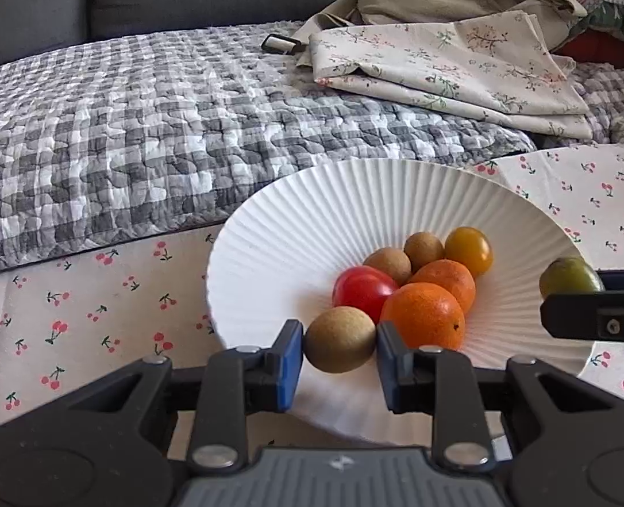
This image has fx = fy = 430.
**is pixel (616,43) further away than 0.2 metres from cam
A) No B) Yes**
B) Yes

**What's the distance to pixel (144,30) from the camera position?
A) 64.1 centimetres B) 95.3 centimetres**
A) 64.1 centimetres

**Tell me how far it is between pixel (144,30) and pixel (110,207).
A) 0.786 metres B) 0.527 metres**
B) 0.527 metres

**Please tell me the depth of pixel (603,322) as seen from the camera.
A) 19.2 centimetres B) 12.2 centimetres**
B) 12.2 centimetres

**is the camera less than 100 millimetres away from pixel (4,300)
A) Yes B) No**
B) No

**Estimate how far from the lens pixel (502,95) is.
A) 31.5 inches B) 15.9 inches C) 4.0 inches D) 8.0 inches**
B) 15.9 inches

